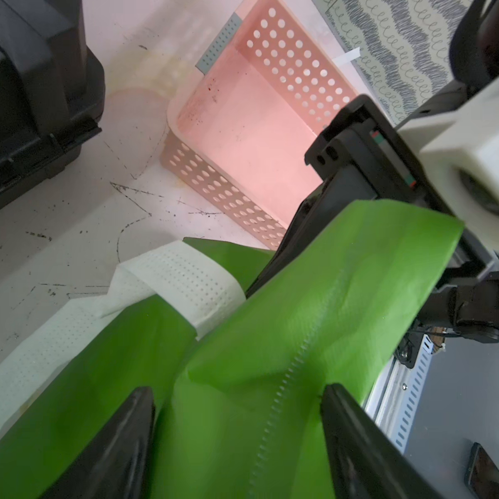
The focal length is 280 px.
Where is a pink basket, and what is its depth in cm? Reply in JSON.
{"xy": [249, 113], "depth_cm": 37.6}
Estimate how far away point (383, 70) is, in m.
0.550
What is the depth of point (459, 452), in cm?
51.9
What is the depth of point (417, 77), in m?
0.523
